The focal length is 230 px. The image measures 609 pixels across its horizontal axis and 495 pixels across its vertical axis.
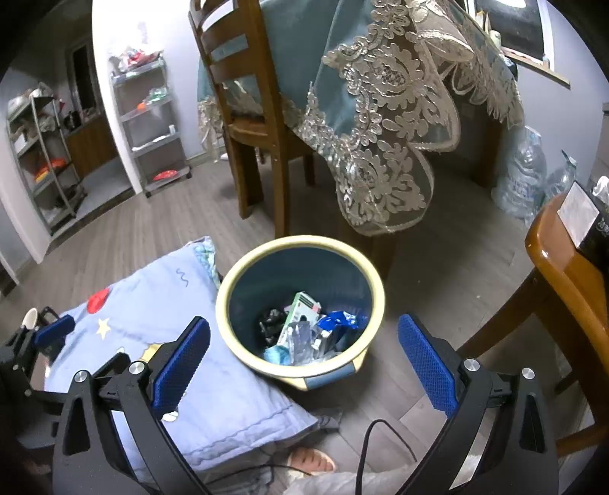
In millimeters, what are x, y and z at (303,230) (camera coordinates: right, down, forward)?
(-6, -81, 874)

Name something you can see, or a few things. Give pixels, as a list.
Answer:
- lace-edged tablecloth (385,126)

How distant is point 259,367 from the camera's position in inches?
10.59

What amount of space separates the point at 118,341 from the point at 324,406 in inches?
17.63

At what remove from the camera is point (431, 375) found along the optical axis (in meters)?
0.07

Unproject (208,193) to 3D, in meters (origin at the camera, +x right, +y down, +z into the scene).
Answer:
(-0.524, -0.313, 1.158)

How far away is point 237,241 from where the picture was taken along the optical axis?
857mm

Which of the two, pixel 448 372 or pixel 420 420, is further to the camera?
pixel 420 420

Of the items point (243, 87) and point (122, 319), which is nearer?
point (122, 319)

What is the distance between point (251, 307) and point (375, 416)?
36.4 cm

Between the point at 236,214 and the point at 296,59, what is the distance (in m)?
0.74

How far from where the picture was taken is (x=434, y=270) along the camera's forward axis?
2.247 ft

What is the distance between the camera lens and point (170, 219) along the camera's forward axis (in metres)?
1.02

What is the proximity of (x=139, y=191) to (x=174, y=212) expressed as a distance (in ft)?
2.04

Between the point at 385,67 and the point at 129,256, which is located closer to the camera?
the point at 385,67

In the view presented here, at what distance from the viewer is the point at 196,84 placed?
3.676ft

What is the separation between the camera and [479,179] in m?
1.10

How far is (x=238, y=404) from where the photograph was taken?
25.4 centimetres
